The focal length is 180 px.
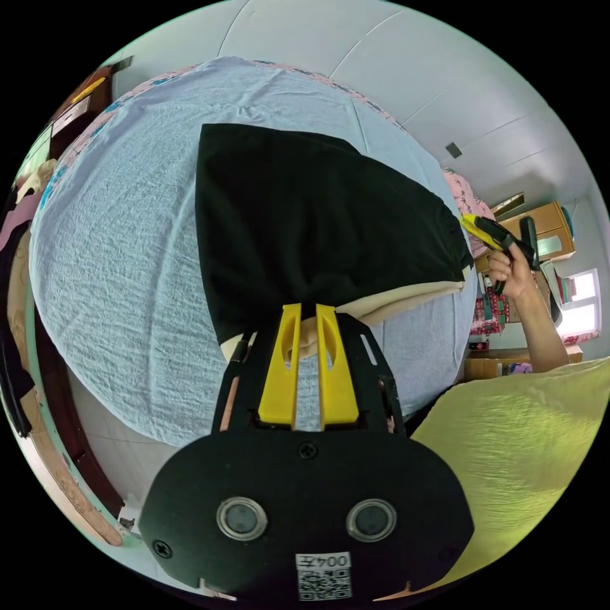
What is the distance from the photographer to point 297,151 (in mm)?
224

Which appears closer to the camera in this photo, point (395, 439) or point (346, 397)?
point (395, 439)

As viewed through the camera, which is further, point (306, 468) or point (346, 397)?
point (346, 397)

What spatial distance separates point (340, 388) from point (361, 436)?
0.025m

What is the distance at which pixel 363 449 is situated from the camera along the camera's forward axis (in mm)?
46

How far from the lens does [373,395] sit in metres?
0.068

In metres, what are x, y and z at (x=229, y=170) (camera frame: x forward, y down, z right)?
(0.183, -0.189, -0.107)

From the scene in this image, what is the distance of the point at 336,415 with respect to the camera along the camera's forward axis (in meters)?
0.062

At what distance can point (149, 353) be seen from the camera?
14.0 cm

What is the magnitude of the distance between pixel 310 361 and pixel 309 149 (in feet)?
1.112

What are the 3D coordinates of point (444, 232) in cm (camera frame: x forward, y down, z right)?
(35.0, -19.8, 34.2)

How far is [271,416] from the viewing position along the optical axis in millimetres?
61

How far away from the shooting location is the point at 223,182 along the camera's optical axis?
17.8 centimetres

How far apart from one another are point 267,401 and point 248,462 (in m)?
0.026

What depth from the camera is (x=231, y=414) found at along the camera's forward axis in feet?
0.198

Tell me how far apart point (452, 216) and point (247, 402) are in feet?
2.075

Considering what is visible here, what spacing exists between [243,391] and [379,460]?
0.058 metres

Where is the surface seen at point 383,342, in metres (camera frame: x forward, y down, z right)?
(0.268, 0.049, 0.119)

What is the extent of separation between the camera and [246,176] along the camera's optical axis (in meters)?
0.191

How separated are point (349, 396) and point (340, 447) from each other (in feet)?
0.080

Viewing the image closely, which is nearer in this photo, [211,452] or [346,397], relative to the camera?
[211,452]
